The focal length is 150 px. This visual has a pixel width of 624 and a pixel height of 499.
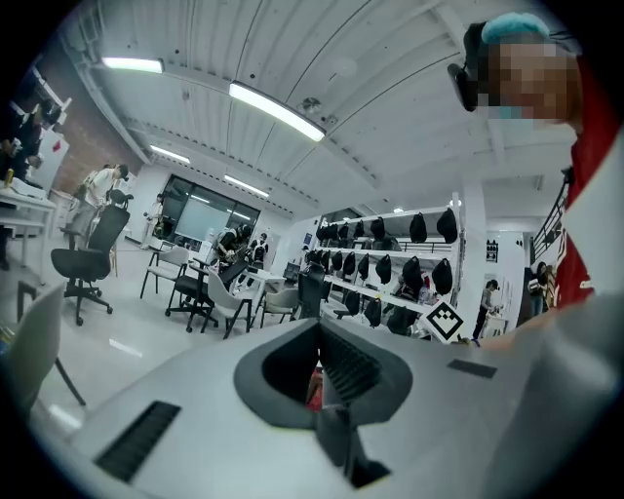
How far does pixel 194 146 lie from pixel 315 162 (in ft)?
9.229

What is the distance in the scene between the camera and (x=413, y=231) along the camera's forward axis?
45.28 inches

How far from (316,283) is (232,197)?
13.655ft

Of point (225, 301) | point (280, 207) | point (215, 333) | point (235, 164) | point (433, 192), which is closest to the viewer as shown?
point (225, 301)

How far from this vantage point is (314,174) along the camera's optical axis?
2.865 m

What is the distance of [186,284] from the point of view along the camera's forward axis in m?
1.314

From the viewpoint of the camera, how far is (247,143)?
2305 millimetres

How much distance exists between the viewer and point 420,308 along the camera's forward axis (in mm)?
948

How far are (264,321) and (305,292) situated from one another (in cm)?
118.9

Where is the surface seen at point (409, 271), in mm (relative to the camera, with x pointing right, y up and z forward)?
(749, -190, 1044)

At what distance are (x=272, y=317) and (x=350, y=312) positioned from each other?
1700mm

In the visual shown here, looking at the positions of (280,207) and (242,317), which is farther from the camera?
(280,207)

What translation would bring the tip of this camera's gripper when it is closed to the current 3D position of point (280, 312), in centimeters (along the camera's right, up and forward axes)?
(-45.5, -77.2, 164.1)

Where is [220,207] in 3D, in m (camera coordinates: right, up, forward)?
(-2.921, 1.251, 4.005)

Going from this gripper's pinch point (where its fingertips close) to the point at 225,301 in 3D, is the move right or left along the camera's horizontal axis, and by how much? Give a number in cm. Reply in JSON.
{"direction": "left", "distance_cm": 80.3}

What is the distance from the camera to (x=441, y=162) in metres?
1.507

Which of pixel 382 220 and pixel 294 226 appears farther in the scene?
pixel 294 226

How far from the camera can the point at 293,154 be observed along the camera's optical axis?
2403mm

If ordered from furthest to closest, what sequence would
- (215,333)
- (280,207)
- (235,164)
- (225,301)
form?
1. (280,207)
2. (235,164)
3. (215,333)
4. (225,301)

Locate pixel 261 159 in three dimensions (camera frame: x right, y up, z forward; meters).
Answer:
(-1.129, 1.857, 2.723)

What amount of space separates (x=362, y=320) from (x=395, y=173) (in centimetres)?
226.8

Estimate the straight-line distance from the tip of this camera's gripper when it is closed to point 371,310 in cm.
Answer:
131.8

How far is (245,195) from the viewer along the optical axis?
4.248 metres

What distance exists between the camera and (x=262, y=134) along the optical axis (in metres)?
2.040

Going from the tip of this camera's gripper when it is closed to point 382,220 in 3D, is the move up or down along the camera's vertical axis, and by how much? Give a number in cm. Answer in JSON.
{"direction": "up", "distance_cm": 34.4}

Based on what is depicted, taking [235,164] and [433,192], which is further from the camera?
[235,164]

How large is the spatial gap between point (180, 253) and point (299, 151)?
2497 millimetres
